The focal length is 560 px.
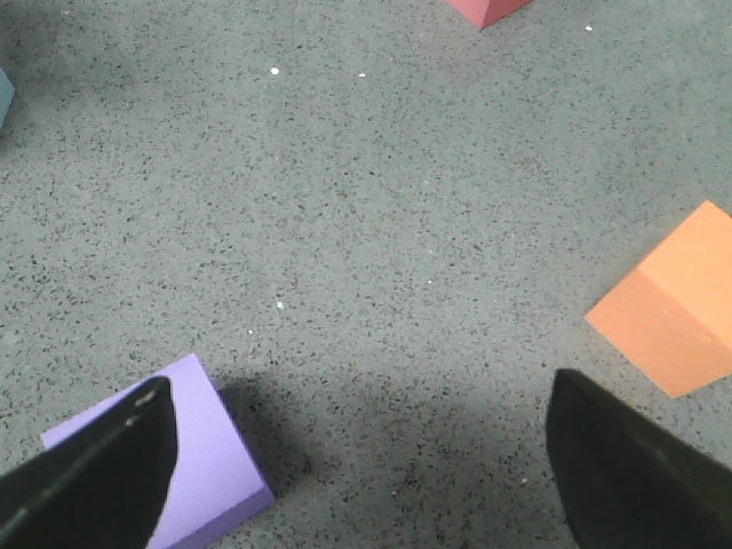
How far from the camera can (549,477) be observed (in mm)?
272

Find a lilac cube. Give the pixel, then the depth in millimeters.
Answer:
(195, 480), 205 millimeters

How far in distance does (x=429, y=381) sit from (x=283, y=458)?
8.1 centimetres

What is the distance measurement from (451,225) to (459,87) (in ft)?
0.36

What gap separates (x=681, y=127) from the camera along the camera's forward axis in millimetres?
381

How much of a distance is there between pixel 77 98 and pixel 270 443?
0.805 ft

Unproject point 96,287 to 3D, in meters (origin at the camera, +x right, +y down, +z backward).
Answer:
(-0.139, 0.014, -0.298)

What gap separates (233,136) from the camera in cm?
34.9

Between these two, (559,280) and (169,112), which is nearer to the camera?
(559,280)

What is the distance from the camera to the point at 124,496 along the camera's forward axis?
3.63 inches

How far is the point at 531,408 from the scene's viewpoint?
0.938ft

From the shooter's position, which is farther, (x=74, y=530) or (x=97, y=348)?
(x=97, y=348)

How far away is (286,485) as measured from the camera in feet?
0.86

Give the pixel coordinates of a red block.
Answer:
(486, 9)

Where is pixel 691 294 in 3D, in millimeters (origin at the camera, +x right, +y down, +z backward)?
(146, 15, -253)

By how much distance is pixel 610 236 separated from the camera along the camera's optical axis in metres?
0.34

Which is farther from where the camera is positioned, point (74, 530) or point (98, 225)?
point (98, 225)

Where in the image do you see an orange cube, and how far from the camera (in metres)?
(675, 309), 0.255 metres

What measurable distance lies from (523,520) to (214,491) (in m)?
0.14

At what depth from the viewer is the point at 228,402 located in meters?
0.28
